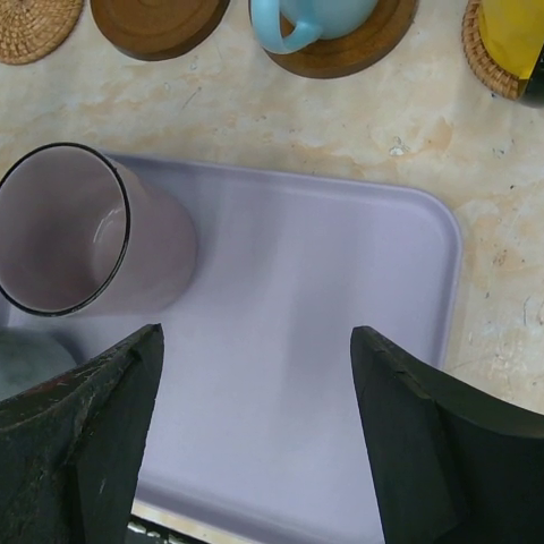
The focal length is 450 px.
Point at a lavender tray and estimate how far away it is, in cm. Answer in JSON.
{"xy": [304, 340], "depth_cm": 27.1}
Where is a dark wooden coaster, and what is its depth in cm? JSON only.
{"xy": [158, 17], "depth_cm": 30.9}
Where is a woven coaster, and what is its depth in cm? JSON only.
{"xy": [25, 17], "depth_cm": 34.3}
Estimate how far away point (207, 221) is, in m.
0.29
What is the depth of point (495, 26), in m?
0.23
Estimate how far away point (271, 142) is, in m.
0.29
